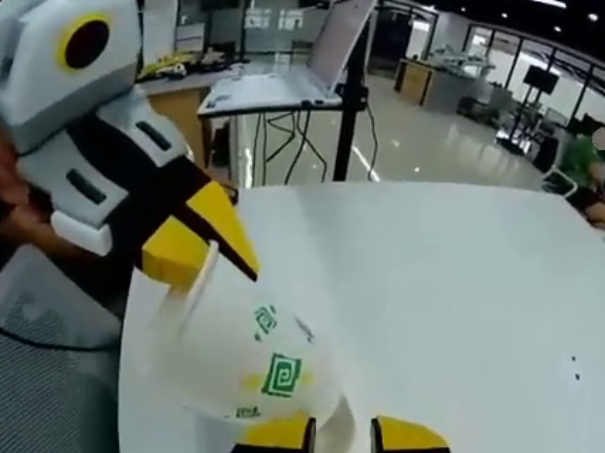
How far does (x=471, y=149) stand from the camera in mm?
2972

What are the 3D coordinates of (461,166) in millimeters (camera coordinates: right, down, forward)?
(1493, -629, 2524)

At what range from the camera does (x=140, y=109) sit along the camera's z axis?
145mm

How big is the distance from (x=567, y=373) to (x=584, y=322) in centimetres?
15.0

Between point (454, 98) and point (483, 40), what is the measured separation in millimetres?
1750

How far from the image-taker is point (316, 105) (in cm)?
52.0

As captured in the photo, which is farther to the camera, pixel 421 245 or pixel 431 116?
pixel 431 116

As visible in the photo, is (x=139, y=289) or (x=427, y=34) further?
(x=427, y=34)

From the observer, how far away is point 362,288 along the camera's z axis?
1.232 ft

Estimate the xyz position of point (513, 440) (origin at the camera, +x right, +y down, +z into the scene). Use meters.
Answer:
(0.231, 0.234, 0.200)

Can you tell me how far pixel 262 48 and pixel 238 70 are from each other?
13.030 feet

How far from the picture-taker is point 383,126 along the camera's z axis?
3092 mm

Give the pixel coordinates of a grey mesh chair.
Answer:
(20, 394)

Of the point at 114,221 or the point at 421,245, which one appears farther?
the point at 421,245

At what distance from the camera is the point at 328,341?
31.0 centimetres

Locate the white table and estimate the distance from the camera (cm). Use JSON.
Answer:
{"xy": [481, 322], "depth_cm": 33.6}

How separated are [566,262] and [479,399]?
0.46 meters

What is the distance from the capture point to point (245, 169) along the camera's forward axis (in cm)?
213.7

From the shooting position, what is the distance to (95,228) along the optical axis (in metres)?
0.11

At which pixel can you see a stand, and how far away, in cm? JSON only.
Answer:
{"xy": [347, 123], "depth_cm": 70.2}
